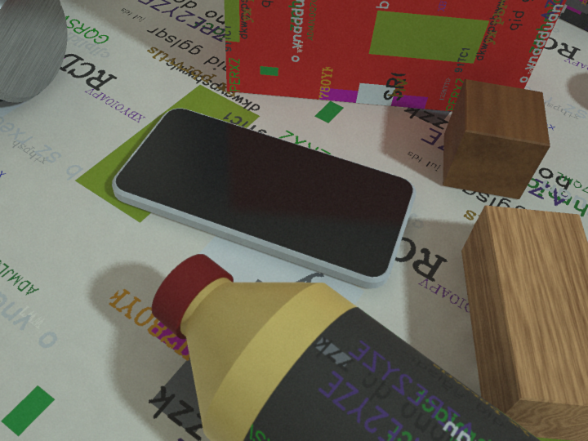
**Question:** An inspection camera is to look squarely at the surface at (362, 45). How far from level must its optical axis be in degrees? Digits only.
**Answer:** 0

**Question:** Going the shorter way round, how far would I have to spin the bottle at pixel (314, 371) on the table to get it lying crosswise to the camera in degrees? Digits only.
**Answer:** 40

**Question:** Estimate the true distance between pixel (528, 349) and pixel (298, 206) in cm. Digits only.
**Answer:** 12.2

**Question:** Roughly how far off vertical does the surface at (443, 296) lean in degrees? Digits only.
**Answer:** 90

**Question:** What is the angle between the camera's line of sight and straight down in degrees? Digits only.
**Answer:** 38

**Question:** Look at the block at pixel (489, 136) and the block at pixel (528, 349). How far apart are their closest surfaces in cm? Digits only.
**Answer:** 3.7

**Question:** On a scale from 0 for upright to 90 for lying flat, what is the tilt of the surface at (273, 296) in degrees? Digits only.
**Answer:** 53

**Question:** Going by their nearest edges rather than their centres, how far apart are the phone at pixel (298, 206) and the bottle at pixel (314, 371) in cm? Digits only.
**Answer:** 3.7

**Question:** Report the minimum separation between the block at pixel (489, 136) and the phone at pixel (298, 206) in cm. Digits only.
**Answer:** 1.9

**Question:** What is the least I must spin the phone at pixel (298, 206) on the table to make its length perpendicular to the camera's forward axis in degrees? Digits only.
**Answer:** 21

